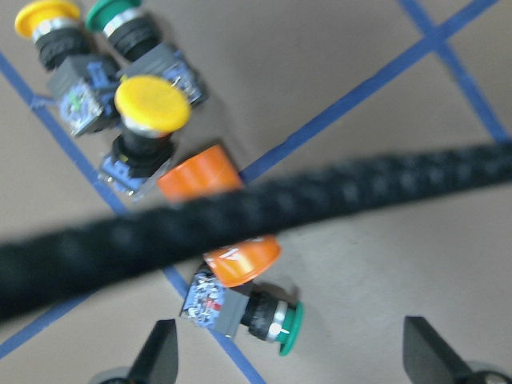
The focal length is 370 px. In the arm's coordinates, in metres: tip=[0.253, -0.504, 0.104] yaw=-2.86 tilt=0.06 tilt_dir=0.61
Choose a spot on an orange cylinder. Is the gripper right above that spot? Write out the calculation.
Orange cylinder: at (209, 174)
Going straight down, the gripper lands at: (285, 253)
Error right in the picture: about -0.046 m
Error up in the picture: about 0.062 m
Picture right, in the arm's axes = (cos(yaw), sin(yaw)) = (cos(-2.86), sin(-2.86)) = (-0.961, -0.278)
Picture up, in the arm's axes = (-sin(yaw), cos(yaw)) = (0.278, -0.961)
Move = error right * picture right + error up * picture up = -0.046 * (-0.961, -0.278) + 0.062 * (0.278, -0.961) = (0.061, -0.047) m
Goal = tip + move = (0.253, -0.504) + (0.061, -0.047) = (0.314, -0.551) m
Distance to move = sqrt(0.061^2 + (-0.047)^2) = 0.077 m
Lined up (within 0.02 m)? 0.077 >= 0.02, so no
